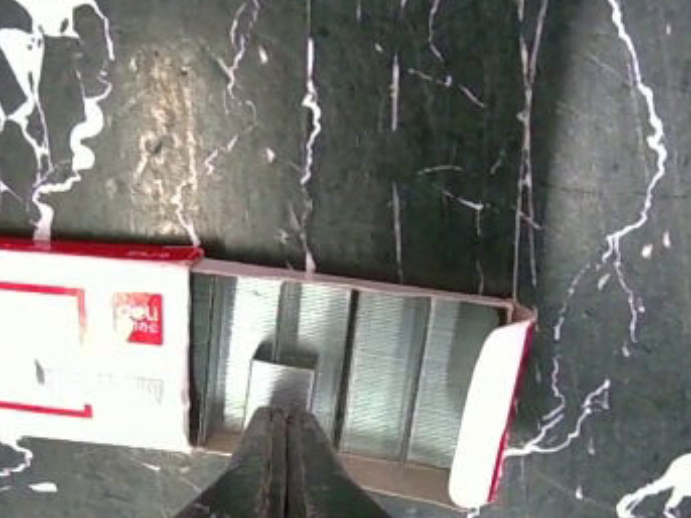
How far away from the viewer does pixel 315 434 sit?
12.8cm

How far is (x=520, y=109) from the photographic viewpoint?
0.459 feet

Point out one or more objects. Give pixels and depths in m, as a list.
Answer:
- open staple box (29, 341): 0.149 m
- staples (363, 371): 0.151 m

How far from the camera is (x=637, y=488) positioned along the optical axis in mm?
155

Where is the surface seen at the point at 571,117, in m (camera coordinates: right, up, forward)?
(0.038, 0.024, 0.139)

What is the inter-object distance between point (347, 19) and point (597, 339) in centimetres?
7.3

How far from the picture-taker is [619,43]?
13.6 cm

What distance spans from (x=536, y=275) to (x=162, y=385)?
0.073 metres

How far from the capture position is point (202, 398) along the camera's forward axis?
15.4 centimetres

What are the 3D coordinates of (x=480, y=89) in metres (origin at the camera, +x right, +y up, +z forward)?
(0.023, 0.029, 0.140)

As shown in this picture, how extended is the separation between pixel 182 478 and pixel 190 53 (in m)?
0.087

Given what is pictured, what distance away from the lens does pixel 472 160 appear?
0.143 m

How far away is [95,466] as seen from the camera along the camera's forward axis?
0.548ft

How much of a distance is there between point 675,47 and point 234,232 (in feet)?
0.269

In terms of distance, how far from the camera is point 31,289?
0.147m
